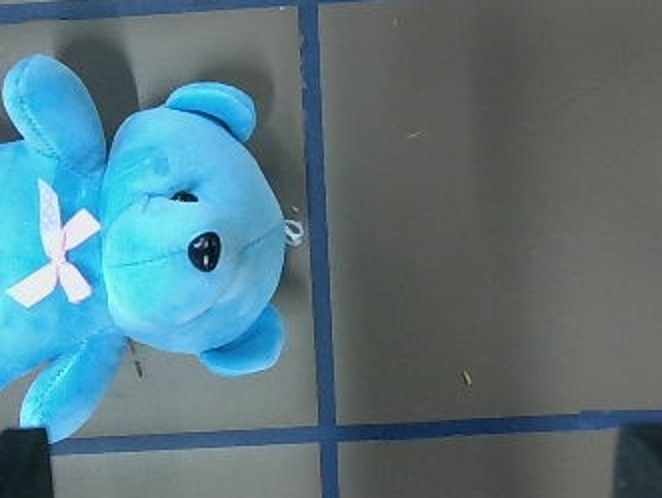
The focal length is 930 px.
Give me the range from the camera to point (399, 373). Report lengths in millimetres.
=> It's roughly 491 mm from the lens.
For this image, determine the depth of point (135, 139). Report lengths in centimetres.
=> 41.3 cm or so.
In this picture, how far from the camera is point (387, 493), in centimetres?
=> 50.5 cm, roughly.
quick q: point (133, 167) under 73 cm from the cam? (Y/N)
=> Y
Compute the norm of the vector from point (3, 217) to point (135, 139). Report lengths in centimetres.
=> Roughly 7.0 cm.
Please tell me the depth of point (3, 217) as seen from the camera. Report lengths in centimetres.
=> I'd say 41.0 cm.
